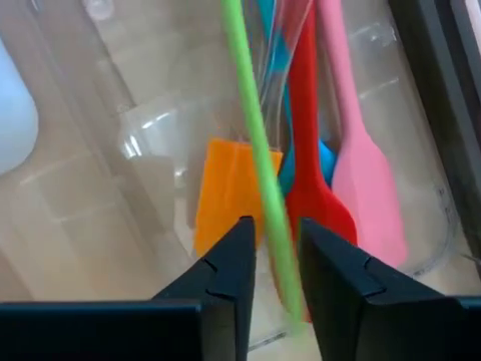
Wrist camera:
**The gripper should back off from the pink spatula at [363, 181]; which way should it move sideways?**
Left

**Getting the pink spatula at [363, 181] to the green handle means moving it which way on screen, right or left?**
Left

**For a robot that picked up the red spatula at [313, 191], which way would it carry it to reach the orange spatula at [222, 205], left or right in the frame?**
Left

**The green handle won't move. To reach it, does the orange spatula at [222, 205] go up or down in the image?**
Up

